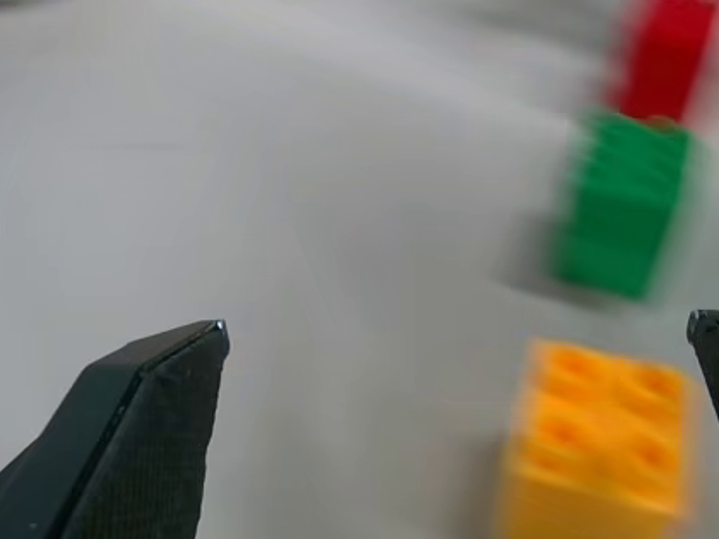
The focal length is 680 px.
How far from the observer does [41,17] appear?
30.9 centimetres

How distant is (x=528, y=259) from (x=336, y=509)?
0.298 feet

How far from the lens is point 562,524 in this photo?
124 millimetres

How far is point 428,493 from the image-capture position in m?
0.145

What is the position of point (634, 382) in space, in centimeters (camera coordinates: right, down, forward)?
(5.2, 2.1, 12.4)

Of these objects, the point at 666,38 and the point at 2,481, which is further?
the point at 666,38

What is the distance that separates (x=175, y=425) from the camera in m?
0.081

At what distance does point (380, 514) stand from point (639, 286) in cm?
9.3

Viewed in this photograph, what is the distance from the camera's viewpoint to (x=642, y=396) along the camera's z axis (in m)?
0.122

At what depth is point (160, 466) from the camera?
0.075m

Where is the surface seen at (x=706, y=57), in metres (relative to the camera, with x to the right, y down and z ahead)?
(0.109, -0.067, 0.208)

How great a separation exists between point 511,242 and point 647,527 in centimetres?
9.8

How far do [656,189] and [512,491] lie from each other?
0.284ft

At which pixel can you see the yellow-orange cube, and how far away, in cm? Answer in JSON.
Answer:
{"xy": [600, 454], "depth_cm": 11.7}

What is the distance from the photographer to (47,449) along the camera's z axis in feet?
0.217

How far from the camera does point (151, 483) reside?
0.073 meters

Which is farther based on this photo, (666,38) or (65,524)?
(666,38)
